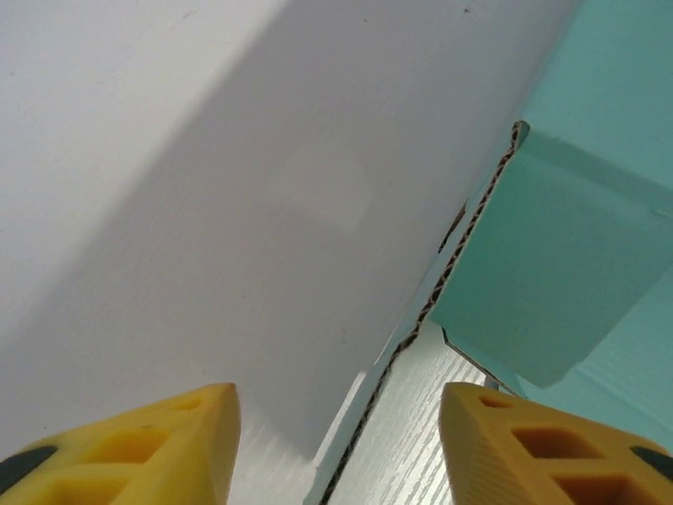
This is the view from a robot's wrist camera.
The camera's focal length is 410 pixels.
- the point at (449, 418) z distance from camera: 3.5 inches
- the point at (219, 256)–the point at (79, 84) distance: 3.1 inches
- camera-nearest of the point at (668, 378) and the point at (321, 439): the point at (321, 439)
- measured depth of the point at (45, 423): 5.0 inches
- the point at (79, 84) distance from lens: 5.7 inches
